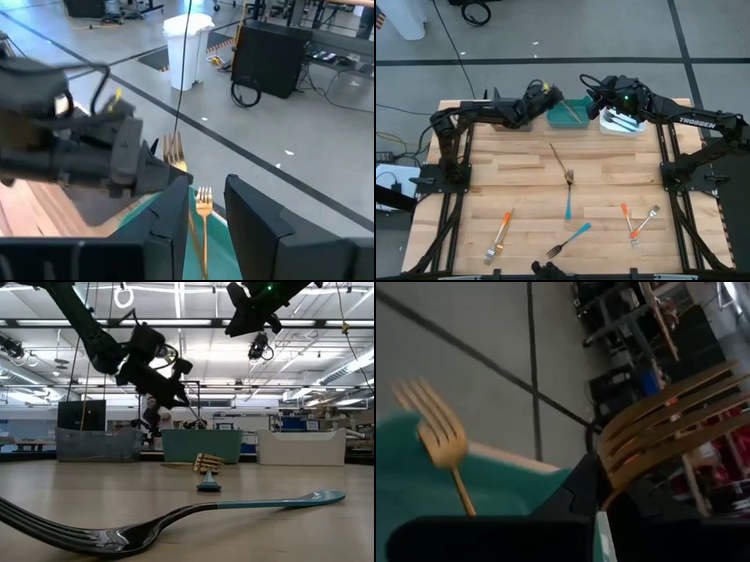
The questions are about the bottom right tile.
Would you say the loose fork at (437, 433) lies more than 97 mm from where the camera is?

Yep

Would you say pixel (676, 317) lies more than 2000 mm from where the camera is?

Yep

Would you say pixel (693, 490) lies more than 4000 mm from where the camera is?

Nope

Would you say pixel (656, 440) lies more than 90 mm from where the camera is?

Nope

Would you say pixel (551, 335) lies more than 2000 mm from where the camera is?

Yep

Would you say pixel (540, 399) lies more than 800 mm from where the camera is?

Yep

